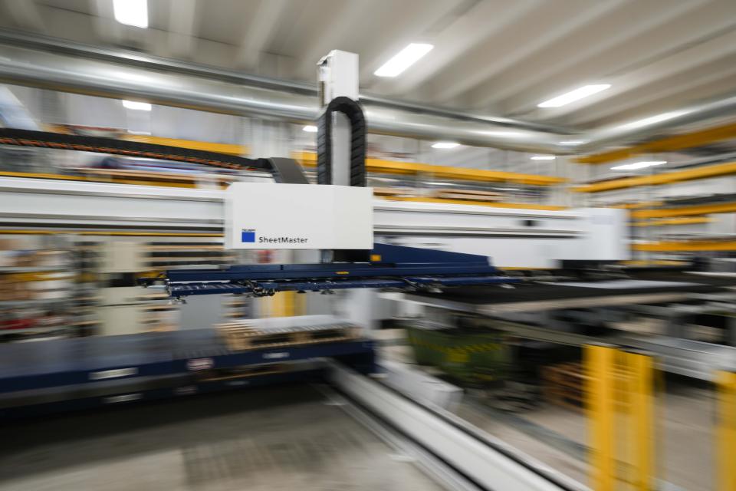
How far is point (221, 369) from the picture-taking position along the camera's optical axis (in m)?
3.43

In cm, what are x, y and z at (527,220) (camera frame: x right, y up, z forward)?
(136, 21, 352)

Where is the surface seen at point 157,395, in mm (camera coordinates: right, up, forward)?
(-1598, -1138, 3137)

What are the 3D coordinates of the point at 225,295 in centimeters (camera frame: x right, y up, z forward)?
(-187, -66, 541)

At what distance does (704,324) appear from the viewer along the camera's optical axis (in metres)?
4.38

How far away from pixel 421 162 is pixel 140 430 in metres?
5.61

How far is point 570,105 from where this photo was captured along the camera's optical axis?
6438 mm

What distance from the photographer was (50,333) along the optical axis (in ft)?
14.3

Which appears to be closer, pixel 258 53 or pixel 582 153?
pixel 258 53

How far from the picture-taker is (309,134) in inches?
237

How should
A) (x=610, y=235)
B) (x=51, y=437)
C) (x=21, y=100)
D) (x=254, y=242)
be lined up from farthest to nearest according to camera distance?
(x=21, y=100) → (x=610, y=235) → (x=51, y=437) → (x=254, y=242)

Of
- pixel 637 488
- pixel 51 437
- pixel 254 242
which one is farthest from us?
pixel 51 437

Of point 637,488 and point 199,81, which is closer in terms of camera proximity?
point 637,488

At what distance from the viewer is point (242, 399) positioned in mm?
3426

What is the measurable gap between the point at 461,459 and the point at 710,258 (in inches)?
206

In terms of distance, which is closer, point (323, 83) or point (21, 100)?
point (323, 83)

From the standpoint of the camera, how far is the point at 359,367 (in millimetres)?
3346

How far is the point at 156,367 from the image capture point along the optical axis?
2.61m

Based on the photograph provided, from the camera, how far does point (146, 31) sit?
455cm

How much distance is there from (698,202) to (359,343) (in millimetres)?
5321

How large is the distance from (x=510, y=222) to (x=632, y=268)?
6.72 feet

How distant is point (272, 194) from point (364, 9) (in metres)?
3.02

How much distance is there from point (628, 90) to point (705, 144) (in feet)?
4.40
